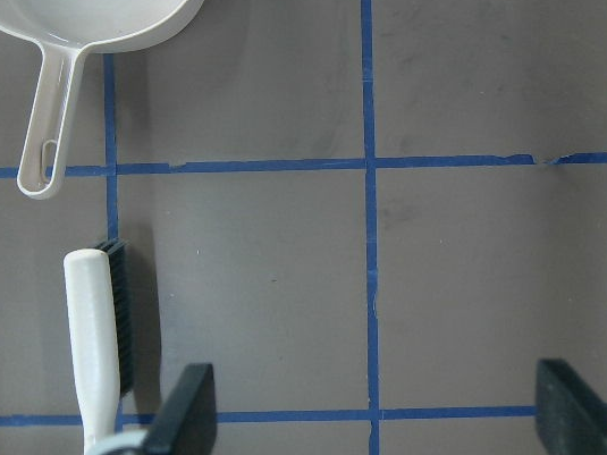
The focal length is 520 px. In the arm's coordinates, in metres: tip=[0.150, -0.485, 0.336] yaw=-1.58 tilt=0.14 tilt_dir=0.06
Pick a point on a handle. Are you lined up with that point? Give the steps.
Handle: pixel (62, 64)
Going straight down, the gripper lands at: (352, 259)
Gap right in the image ≈ -0.238 m
Gap up in the image ≈ 0.172 m
Image right, in the arm's axes = (cos(yaw), sin(yaw)) = (cos(-1.58), sin(-1.58)) = (-0.009, -1.000)
Image up, in the arm's axes = (-sin(yaw), cos(yaw)) = (1.000, -0.009)
Move = gap right × image right + gap up × image up = -0.238 × (-0.009, -1.000) + 0.172 × (1.000, -0.009) = (0.174, 0.236) m
New position = tip + move = (0.150, -0.485) + (0.174, 0.236) = (0.324, -0.249) m
Distance to move = √(0.174² + 0.236²) = 0.293 m
Lined up (within 0.02 m)? 0.293 ≥ 0.02, so no
